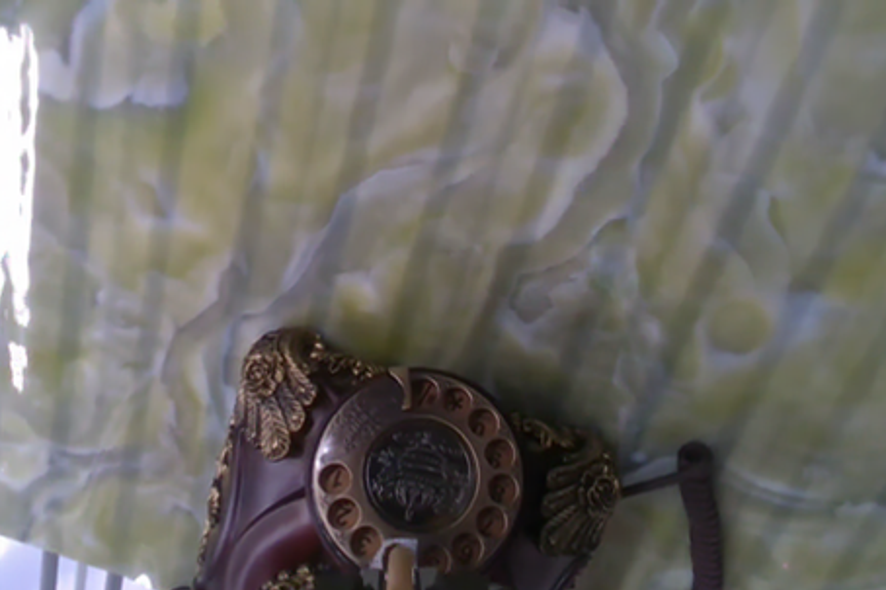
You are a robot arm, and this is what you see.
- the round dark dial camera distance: 34.4 cm
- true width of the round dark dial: 4.2 cm
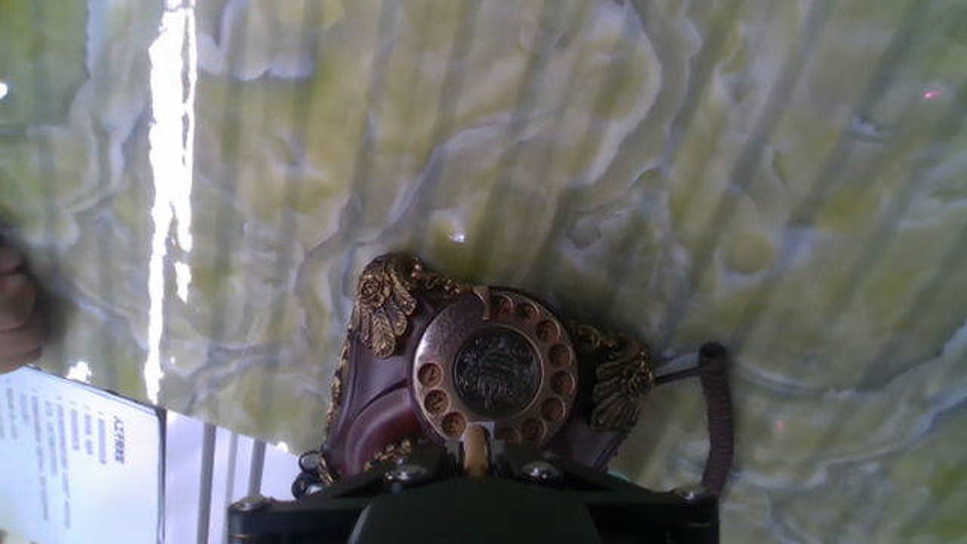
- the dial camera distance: 33.9 cm
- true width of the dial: 8.1 cm
